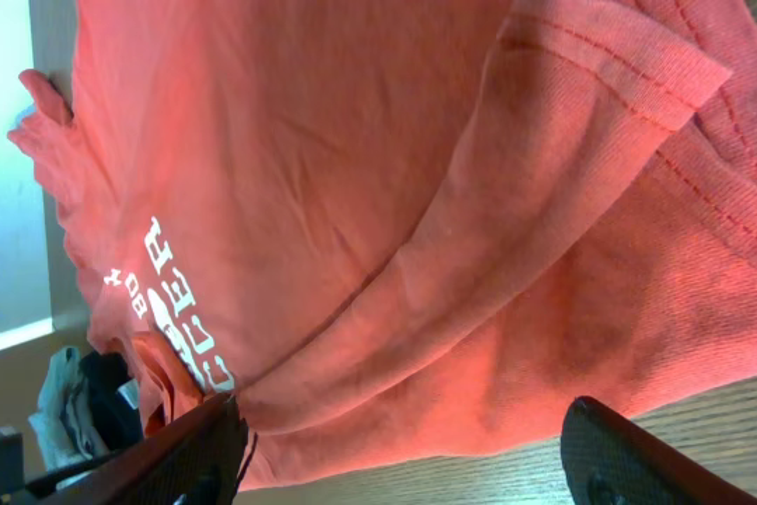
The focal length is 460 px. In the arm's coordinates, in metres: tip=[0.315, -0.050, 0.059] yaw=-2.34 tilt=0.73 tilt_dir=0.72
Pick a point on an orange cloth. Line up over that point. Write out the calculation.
Orange cloth: at (454, 212)
Where the gripper would land: (550, 301)
Offset right in the image ≈ -0.035 m
Offset up in the image ≈ 0.023 m
Image right, in the arm's axes = (cos(yaw), sin(yaw)) = (cos(-2.34), sin(-2.34)) = (-0.696, -0.718)
Image up, in the arm's axes = (-sin(yaw), cos(yaw)) = (0.718, -0.696)
Move = offset right · image right + offset up · image up = -0.035 · (-0.696, -0.718) + 0.023 · (0.718, -0.696) = (0.041, 0.009) m
New position = tip + move = (0.315, -0.050) + (0.041, 0.009) = (0.356, -0.041) m
Length of the move = √(0.041² + 0.009²) = 0.042 m
Lined up before moving (within 0.02 m)? 0.042 ≥ 0.02, so no
